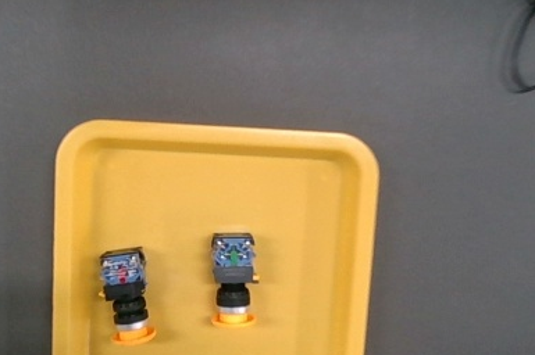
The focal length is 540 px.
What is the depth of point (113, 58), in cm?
45.7
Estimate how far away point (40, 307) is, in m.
0.479
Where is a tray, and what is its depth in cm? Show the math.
Position in the image: (232, 197)
Endpoints: (53, 311), (365, 319)
Size in the image = sqrt((365 - 53)^2 + (319 - 311)^2) = 312 px
Physical size: about 26.4 cm
Distance = focal length * physical size / size in the image = 540 * 26.4 / 312 = 45.7 cm
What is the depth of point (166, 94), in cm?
46.2
